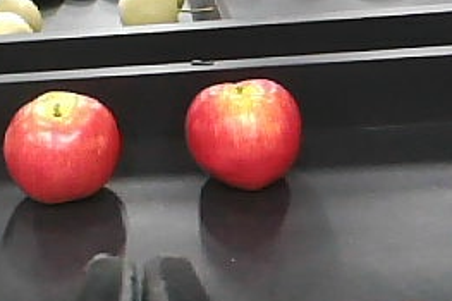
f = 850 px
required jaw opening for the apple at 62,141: 9.9 cm
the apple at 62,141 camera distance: 69.4 cm
